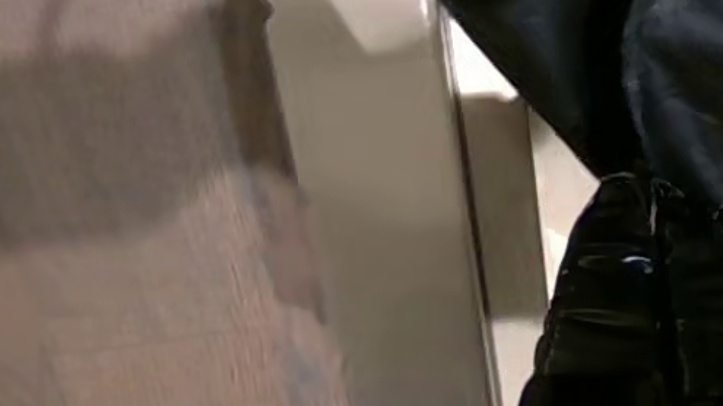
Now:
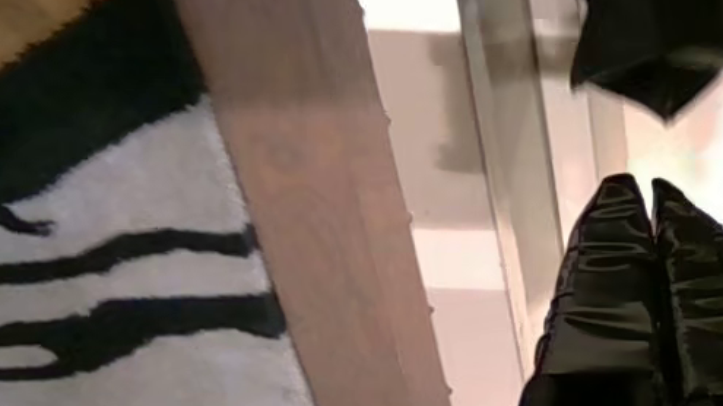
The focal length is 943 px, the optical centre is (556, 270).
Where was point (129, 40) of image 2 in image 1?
out of view
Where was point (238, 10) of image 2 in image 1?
out of view
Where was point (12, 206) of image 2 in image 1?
out of view
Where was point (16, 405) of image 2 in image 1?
out of view
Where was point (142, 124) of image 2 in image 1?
out of view
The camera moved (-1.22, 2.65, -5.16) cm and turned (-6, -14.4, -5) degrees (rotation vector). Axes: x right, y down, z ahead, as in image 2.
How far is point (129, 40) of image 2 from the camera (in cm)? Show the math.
Match in image 1: out of view, so can't triangulate
Depth ≈ 63.1 cm
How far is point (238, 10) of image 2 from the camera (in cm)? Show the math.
Match in image 1: out of view, so can't triangulate
Depth ≈ 61.5 cm
